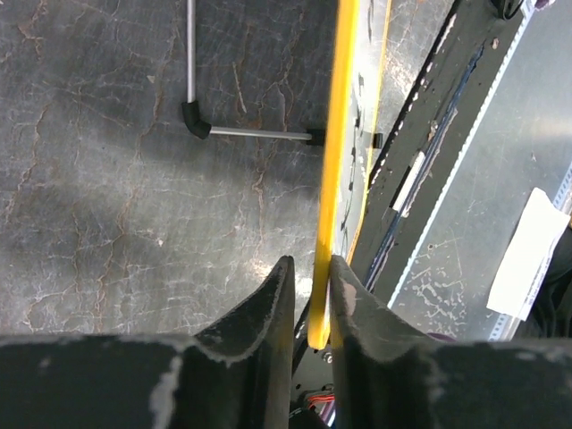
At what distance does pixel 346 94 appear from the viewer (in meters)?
0.118

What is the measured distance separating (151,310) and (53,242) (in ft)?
0.265

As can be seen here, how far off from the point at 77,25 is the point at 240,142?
0.382 ft

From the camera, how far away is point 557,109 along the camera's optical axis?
570 mm

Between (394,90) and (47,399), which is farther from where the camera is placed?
(394,90)

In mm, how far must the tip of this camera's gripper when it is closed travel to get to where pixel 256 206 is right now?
164

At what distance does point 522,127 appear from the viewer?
0.522 meters

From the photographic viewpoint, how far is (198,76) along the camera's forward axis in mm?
254

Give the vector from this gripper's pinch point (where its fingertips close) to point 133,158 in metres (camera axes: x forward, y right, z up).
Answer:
(0.097, -0.103, 0.054)

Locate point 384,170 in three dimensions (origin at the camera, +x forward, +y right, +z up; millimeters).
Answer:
(383, 100, 45)

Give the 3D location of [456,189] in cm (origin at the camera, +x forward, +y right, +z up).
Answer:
(46.4, 21.2, 3.1)

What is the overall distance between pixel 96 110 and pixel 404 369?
23.7 cm

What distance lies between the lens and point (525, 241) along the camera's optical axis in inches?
24.60

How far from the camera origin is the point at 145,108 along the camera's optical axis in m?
0.242

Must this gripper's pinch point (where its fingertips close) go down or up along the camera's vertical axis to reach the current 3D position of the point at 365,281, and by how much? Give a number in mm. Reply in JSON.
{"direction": "down", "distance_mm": 54}

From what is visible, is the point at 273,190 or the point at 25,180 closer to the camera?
the point at 25,180

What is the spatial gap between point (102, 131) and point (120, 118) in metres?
0.013

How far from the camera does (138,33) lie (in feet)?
0.748

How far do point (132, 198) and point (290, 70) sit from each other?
0.145 m

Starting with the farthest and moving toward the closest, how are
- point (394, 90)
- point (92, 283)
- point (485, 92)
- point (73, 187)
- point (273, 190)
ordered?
point (485, 92), point (394, 90), point (273, 190), point (92, 283), point (73, 187)

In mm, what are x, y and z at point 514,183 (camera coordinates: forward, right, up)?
(554, 344, 47)

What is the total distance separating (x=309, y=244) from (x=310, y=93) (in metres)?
0.132

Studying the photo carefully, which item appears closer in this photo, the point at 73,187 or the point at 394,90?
the point at 73,187

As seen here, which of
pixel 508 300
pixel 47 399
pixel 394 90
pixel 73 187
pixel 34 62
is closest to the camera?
pixel 47 399

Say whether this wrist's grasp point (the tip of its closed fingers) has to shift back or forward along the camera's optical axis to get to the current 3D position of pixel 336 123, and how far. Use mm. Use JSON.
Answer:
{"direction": "back", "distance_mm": 28}

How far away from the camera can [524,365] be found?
0.101 feet

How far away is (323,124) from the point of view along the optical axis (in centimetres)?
32.1
